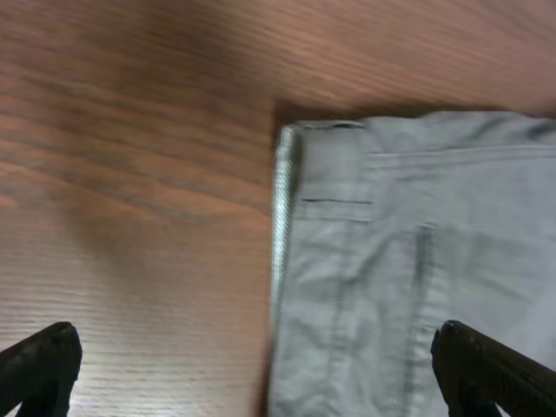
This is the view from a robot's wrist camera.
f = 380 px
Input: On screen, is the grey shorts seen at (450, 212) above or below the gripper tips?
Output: above
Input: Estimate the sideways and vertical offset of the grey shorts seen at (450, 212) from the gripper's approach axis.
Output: right: 13.1 centimeters, down: 4.3 centimeters
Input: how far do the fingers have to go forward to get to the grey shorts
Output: 15.9 centimeters
